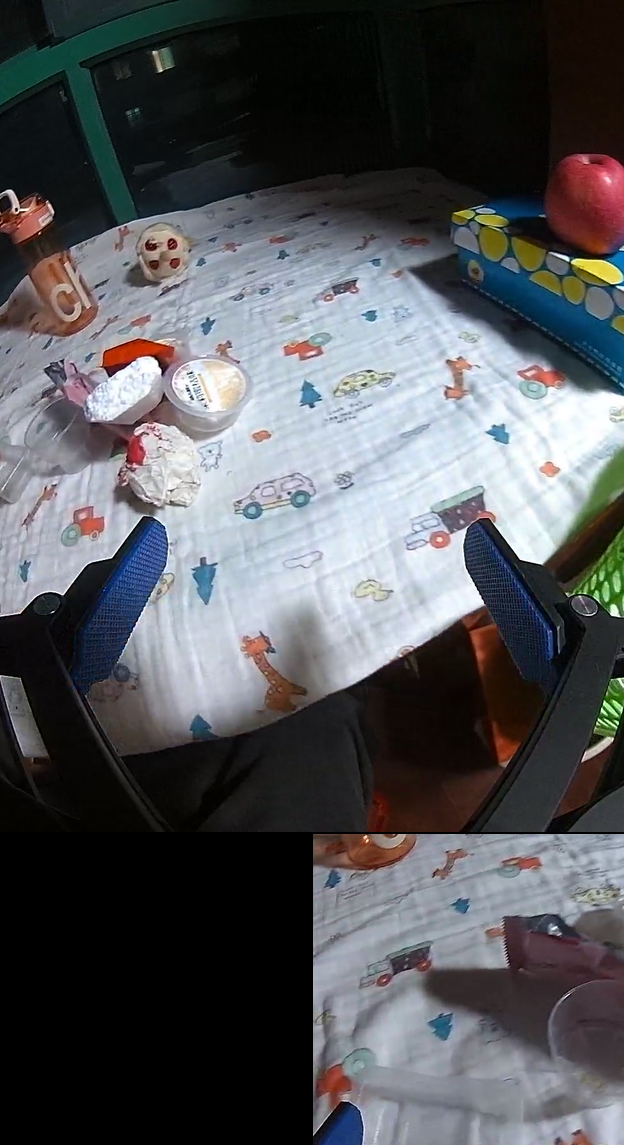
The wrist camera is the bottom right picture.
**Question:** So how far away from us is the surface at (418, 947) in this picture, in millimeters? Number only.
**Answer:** 270

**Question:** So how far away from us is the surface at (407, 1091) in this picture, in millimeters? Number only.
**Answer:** 204

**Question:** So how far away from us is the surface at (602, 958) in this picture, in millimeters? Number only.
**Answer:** 172

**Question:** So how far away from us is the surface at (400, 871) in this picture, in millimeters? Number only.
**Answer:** 332

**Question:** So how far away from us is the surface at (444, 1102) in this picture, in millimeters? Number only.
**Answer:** 199

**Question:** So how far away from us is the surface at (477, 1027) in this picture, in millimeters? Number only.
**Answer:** 227

